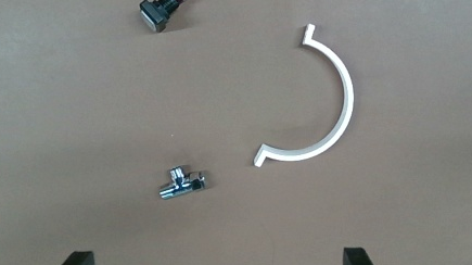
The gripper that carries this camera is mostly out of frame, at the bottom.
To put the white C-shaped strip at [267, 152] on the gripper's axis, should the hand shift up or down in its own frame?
For pointing at the white C-shaped strip at [267, 152], the required vertical shift in the gripper's own frame is down.
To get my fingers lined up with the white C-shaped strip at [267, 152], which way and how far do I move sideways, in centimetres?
3.6 cm right or so.
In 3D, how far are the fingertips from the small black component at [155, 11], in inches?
About 15.3 in from the small black component at [155, 11].
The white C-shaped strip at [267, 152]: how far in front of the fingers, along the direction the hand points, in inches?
Estimated 15.1 in.
